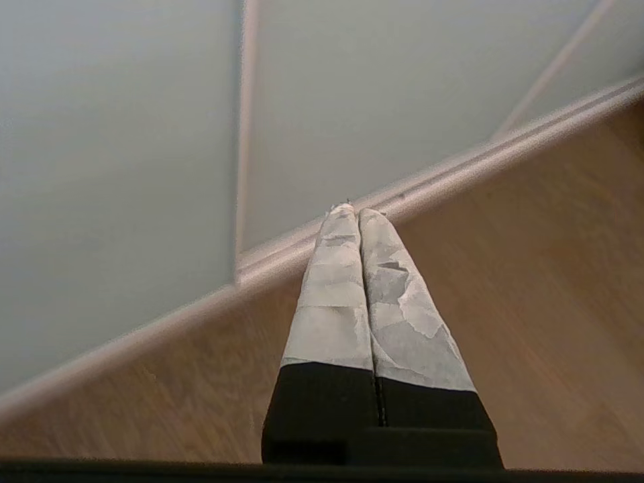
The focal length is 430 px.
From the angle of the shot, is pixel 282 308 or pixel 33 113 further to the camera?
pixel 282 308

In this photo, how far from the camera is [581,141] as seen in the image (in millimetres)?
1240

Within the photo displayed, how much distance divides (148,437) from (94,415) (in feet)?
0.305

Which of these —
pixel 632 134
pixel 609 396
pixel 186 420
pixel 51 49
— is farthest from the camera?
pixel 632 134

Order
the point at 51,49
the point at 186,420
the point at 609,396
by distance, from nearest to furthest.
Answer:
1. the point at 51,49
2. the point at 186,420
3. the point at 609,396

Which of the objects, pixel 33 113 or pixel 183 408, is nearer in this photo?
pixel 33 113

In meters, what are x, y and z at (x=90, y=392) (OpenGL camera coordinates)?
(-0.387, -0.251, -0.709)

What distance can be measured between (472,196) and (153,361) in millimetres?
834

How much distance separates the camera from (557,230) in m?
1.142

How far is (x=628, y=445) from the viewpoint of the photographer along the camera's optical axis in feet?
2.936

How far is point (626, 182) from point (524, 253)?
1.282ft

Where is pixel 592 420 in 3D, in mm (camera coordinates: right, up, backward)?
(569, -377, -910)

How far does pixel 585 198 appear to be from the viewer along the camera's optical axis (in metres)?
1.173

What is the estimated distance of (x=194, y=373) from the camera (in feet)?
2.457

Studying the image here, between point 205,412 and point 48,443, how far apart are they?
24.8 cm

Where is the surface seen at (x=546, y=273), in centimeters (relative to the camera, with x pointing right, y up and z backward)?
(57.9, -8.2, -112.0)

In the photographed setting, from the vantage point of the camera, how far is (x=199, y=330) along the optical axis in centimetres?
76.0

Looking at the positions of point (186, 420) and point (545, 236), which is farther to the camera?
point (545, 236)

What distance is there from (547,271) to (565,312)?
114mm

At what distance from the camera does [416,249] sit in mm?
1110

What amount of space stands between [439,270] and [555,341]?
31.4 cm

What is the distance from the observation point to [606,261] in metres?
1.096

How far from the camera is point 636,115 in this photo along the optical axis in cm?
132.9
